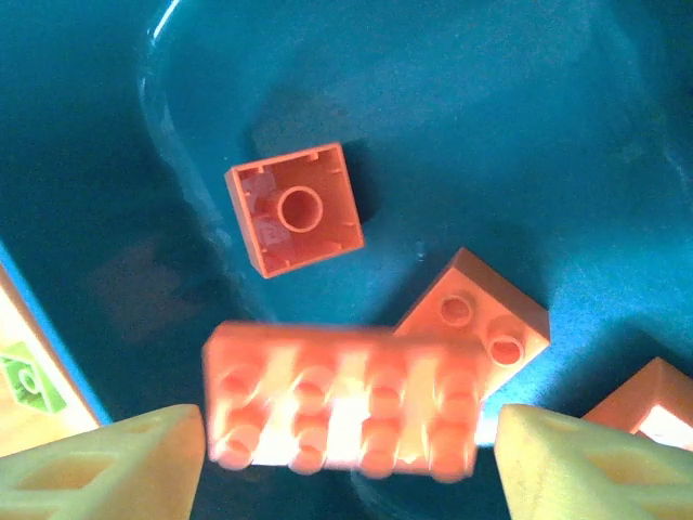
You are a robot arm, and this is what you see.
Would you need to add to the orange brick at pixel <470, 302>'s x-coordinate to reach the centre's x?
A: no
B: yes
A
Does nudging the orange lego at pixel <295, 206> toward the left edge of the picture mean closing in on the orange brick at pixel <470, 302> sideways?
A: no
B: yes
A
Picture a shutter sliding up over the image from the bottom. Which gets covered first: the orange lego at pixel <295, 206> or the orange brick at pixel <470, 302>?
A: the orange brick
B: the orange lego
A
